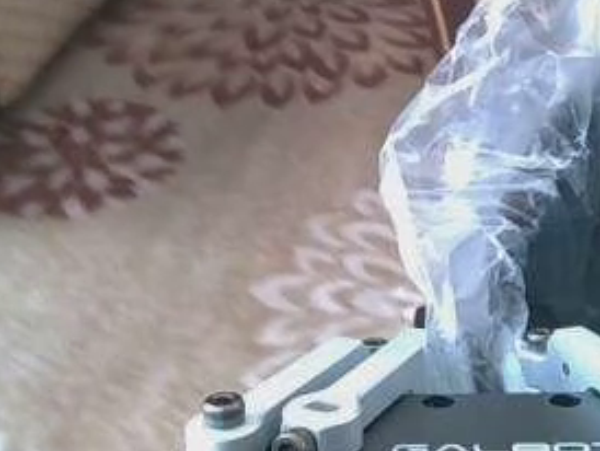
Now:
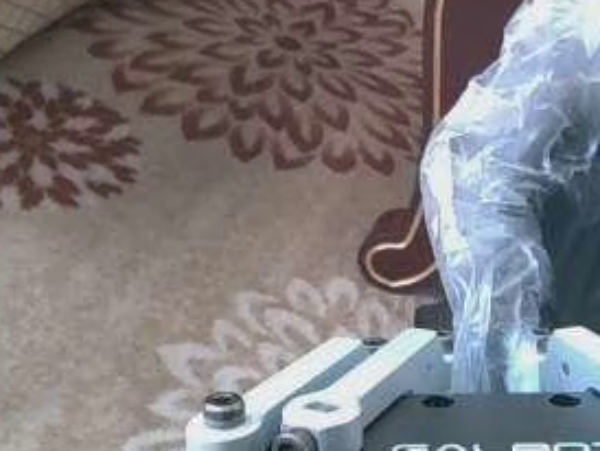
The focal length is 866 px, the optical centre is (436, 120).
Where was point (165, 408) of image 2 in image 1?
[273, 338]
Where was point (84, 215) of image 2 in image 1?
[145, 201]
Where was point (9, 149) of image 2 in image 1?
[60, 168]
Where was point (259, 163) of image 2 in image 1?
[294, 104]
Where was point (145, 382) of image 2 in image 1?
[246, 321]
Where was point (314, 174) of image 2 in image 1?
[350, 96]
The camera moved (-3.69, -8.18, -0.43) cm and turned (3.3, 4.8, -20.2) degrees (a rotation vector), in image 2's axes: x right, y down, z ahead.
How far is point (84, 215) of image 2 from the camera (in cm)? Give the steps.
Same point in image 1: (145, 201)
Lens distortion: small
Without the rotation = (145, 201) rotated by (-3.3, -4.8, 20.2) degrees = (42, 131)
Shift in y = 131 − 215 = -84 px
Pixels from centre = 131 − 120 = 11 px
Depth = (focal length × move down − pixels from centre × move ahead) ÷ shift = (866 × (-8.18) − 11 × (-0.43)) ÷ (-84) = (-7083.88 − (-4.73)) ÷ (-84) = -7079.15 ÷ (-84) = 84.3 cm
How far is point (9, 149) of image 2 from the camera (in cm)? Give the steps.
Same point in image 1: (60, 168)
Lens distortion: small
Without the rotation = (60, 168) rotated by (-3.3, -4.8, 20.2) degrees = (-30, 69)
Shift in y = 69 − 149 = -80 px
Pixels from centre = 69 − 120 = -51 px
Depth = (focal length × move down − pixels from centre × move ahead) ÷ shift = (866 × (-8.18) − (-51) × (-0.43)) ÷ (-80) = (-7083.88 − 21.93) ÷ (-80) = -7105.81 ÷ (-80) = 88.8 cm
